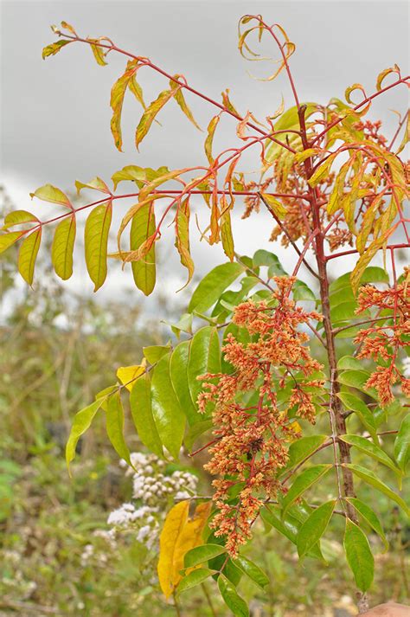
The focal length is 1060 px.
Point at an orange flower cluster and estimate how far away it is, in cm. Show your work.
Pixel: (260, 420)
Opposite edges: (229, 552), (286, 277)
Size in the image = sqrt((286 - 229)**2 + (552 - 277)**2) = 281 px
Real size ~ 17.7 cm
Distance = focal length * real size / size in the image = 1060 * 17.7 / 281 = 66.8 cm
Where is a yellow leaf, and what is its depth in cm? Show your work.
Pixel: (179, 542)
Opposite edges: (162, 590), (188, 501)
Size in the image = sqrt((188 - 162)**2 + (590 - 501)**2) = 93 px
Real size ~ 6.9 cm
Distance = focal length * real size / size in the image = 1060 * 6.9 / 93 = 78.6 cm
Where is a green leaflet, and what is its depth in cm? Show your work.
Pixel: (167, 408)
Opposite edges: (159, 360), (175, 458)
Size in the image = sqrt((175 - 159)**2 + (458 - 360)**2) = 99 px
Real size ~ 7.0 cm
Distance = focal length * real size / size in the image = 1060 * 7.0 / 99 = 74.9 cm
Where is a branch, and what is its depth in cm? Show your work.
Pixel: (179, 84)
Opposite edges: (58, 32), (293, 150)
Size in the image = sqrt((293 - 58)**2 + (150 - 32)**2) = 263 px
Real size ~ 18.2 cm
Distance = focal length * real size / size in the image = 1060 * 18.2 / 263 = 73.4 cm
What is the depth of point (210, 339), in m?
0.731
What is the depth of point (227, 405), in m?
0.681
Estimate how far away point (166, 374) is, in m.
0.756
